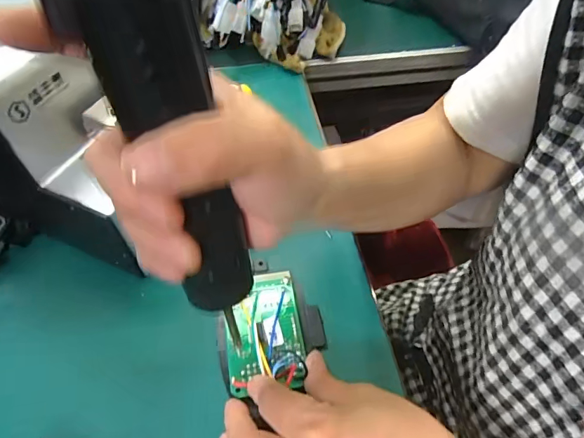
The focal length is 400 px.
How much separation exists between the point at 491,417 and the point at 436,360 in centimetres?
9.9

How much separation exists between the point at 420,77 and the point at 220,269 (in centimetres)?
45.5

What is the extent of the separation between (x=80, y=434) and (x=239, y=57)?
401 millimetres

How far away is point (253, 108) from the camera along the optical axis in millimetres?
158

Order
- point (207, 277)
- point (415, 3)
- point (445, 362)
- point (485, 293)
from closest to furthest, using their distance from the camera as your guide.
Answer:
point (207, 277) → point (485, 293) → point (445, 362) → point (415, 3)

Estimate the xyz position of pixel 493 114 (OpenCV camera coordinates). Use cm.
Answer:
(12.8, -6.6, 25.5)

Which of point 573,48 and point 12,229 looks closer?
point 573,48

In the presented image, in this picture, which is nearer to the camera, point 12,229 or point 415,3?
point 12,229

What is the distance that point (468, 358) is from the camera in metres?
0.29

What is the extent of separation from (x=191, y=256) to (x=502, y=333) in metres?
0.20

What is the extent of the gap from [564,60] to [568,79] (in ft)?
0.04

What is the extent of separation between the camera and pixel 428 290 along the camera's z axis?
46.3 centimetres

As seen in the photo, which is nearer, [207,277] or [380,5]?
[207,277]

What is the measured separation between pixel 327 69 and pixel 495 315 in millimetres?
341

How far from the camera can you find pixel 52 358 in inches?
10.37

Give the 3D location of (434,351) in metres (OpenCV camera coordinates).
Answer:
(0.129, 0.120, 0.362)

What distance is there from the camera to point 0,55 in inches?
8.37

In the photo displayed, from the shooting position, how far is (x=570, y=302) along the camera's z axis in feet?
0.66

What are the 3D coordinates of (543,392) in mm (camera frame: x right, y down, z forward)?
(141, 97, 224)

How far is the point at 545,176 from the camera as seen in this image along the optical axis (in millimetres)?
231

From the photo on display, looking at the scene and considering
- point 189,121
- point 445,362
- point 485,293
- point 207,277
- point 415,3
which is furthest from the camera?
point 415,3

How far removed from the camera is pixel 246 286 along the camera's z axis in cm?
19.8

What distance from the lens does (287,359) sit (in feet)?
0.82
